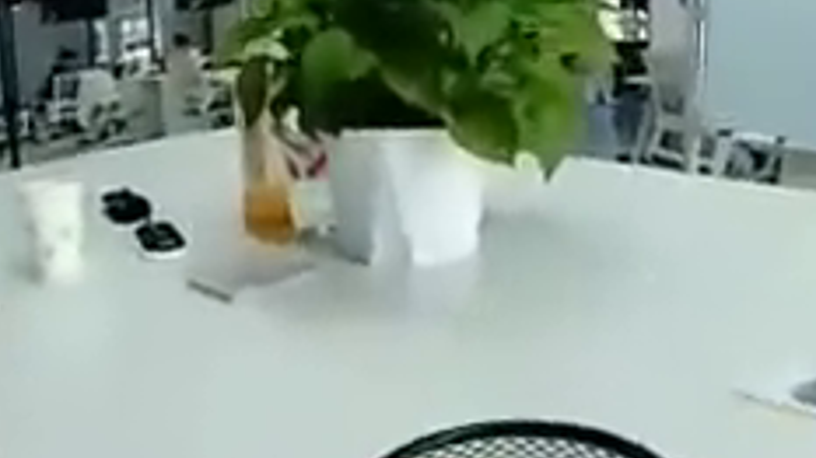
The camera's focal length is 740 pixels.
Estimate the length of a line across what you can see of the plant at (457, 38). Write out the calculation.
Actual size ≈ 32.6 cm
Opposite edges: (258, 2), (606, 65)
Size in pixels = sqrt((606 - 258)^2 + (65 - 2)^2) = 354 px
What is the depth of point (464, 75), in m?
0.584
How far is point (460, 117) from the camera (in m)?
0.597
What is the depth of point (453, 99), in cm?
58.9
